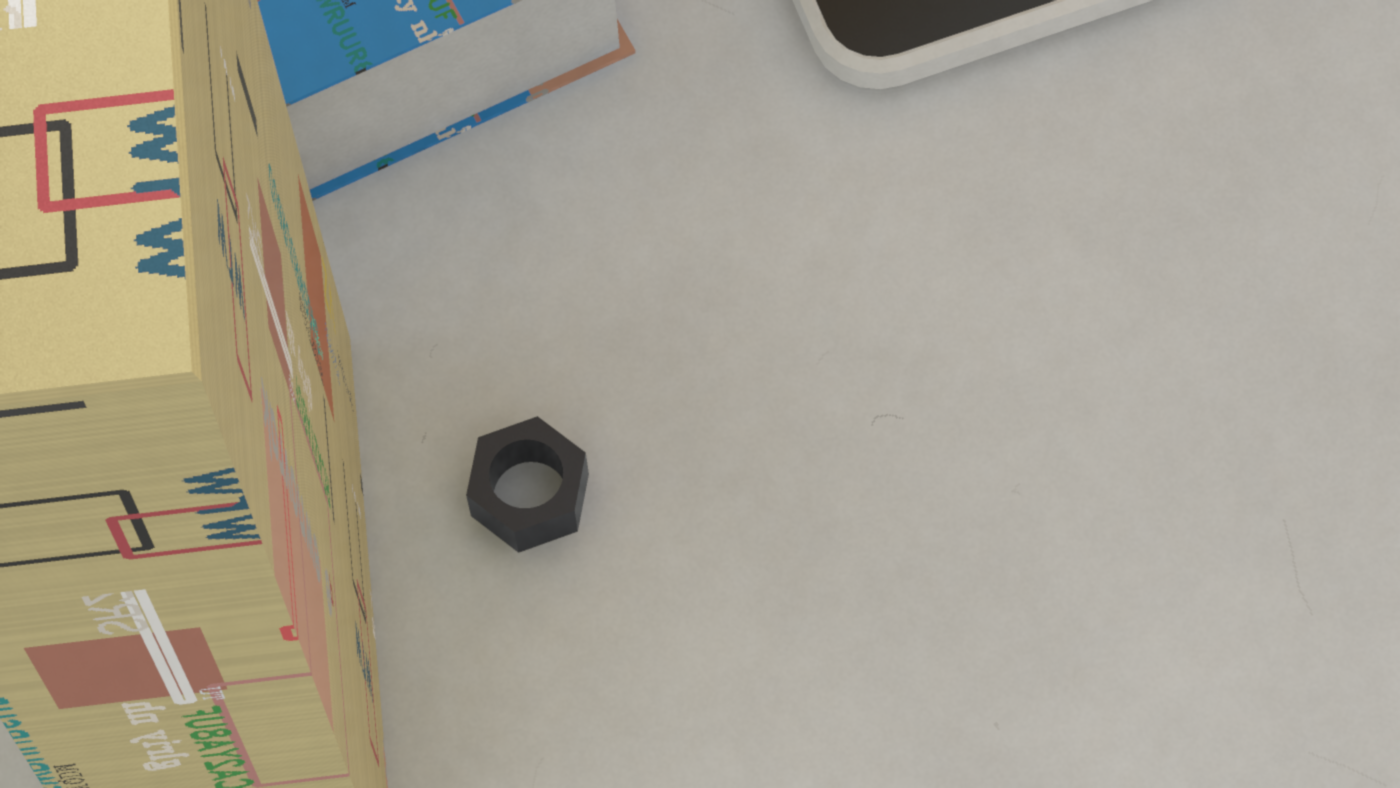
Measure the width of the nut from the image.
1.8 centimetres
